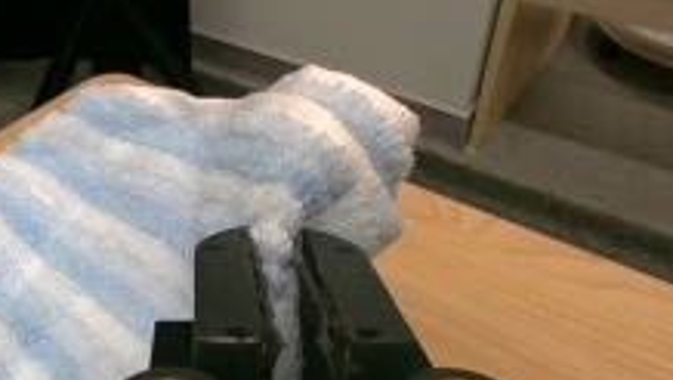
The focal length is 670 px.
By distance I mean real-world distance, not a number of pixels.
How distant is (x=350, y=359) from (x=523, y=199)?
1.369 meters

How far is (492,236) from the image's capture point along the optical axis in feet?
1.284

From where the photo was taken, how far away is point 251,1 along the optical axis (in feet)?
4.980

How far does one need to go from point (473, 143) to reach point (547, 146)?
15.5 centimetres

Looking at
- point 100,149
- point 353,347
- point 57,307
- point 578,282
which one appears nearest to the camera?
point 353,347

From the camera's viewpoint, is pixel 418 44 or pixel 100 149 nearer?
pixel 100 149

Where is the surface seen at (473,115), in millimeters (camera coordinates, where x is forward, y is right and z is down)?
(1458, 271, -148)

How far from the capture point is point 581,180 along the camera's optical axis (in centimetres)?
142.9

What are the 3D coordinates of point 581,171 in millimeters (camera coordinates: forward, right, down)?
(1452, 478, -33)

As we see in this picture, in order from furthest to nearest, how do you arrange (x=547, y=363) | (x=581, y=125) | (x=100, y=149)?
(x=581, y=125), (x=547, y=363), (x=100, y=149)

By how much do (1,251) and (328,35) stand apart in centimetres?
139.1

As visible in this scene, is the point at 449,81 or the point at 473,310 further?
the point at 449,81

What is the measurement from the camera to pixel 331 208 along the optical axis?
0.144 meters

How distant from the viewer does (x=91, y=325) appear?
0.411 feet

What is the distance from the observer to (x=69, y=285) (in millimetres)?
135

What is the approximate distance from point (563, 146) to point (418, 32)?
0.398 m

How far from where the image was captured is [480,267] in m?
0.372

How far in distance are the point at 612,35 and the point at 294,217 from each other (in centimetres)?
179.7

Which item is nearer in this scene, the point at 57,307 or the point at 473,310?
the point at 57,307

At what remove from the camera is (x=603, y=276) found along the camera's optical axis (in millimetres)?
373

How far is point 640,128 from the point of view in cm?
158.6

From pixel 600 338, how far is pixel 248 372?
298 mm

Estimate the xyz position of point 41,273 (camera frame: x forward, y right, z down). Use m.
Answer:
(0.137, -0.064, 0.018)
